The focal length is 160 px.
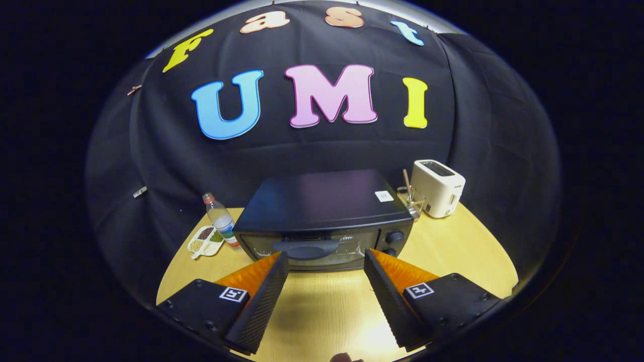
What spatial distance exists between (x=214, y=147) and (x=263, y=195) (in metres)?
0.513

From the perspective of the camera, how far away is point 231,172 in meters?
0.683

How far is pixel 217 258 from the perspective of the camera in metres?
0.372

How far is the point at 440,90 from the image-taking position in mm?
590

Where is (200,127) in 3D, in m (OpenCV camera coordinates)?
(-0.579, -0.318, 0.544)

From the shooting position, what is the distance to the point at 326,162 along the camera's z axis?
0.725 metres

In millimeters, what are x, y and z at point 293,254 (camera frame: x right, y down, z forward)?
(-51, 116, 229)

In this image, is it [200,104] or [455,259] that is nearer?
[455,259]

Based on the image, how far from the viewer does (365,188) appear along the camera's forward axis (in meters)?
0.340

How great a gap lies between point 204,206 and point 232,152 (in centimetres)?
41.8

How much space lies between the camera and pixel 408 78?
553 millimetres

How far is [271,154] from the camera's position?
2.214 feet

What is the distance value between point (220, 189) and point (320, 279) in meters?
0.694

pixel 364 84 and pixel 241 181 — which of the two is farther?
pixel 241 181

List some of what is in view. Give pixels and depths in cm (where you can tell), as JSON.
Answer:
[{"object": "white toaster", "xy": [438, 188], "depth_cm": 43.5}, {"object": "upright clear bottle", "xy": [222, 219]}, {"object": "glass container", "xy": [411, 200]}, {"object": "black toaster oven", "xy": [322, 211], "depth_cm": 28.0}, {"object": "door handle", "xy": [308, 249], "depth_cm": 23.4}, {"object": "wooden table", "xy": [453, 251], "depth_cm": 32.1}]

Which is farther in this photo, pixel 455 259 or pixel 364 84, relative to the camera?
pixel 364 84

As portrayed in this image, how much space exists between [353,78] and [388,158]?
462 mm

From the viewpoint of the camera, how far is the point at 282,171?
72.0 centimetres
